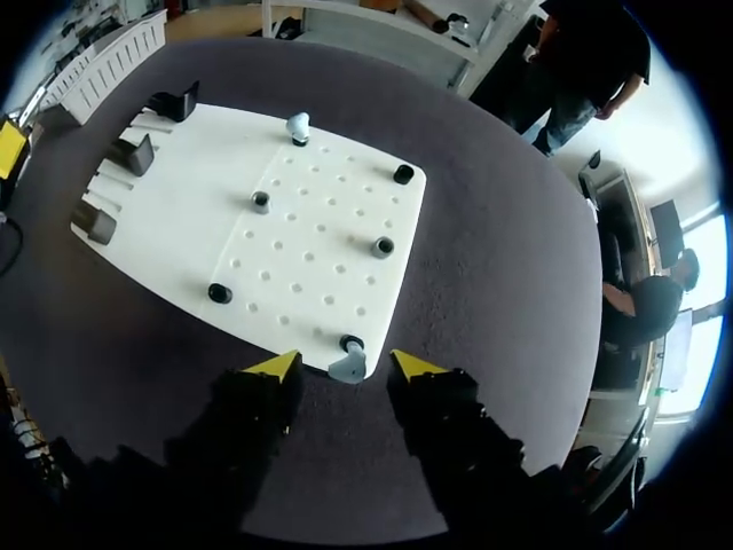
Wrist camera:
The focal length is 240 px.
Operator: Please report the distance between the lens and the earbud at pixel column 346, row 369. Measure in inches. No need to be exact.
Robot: 4 inches
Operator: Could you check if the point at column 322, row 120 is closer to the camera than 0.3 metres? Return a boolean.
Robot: True
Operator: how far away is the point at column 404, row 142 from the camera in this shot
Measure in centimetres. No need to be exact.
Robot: 19 centimetres
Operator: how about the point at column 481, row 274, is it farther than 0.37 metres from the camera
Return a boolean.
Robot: False
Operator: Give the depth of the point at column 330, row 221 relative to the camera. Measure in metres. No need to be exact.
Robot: 0.15 metres
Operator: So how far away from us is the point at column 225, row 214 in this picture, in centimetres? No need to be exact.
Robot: 14 centimetres
